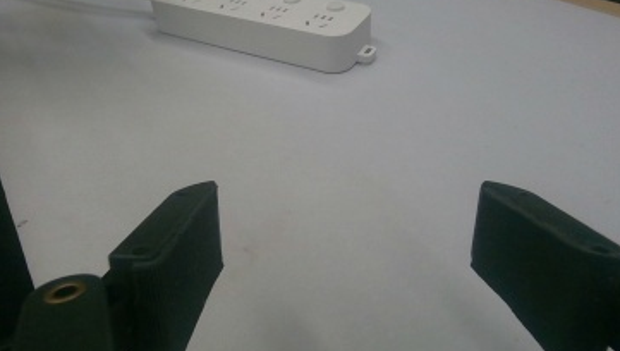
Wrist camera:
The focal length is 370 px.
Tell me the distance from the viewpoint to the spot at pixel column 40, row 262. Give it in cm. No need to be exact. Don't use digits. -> seventeen centimetres
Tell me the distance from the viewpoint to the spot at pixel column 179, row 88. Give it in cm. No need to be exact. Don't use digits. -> twenty-eight centimetres
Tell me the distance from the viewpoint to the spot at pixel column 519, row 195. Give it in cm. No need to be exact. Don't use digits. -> nine centimetres
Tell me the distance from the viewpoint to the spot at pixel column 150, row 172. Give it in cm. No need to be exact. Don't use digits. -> twenty-two centimetres
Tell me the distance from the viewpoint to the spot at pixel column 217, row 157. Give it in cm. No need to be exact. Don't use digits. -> twenty-three centimetres
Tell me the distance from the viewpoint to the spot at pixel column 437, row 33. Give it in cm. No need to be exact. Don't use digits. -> thirty-four centimetres
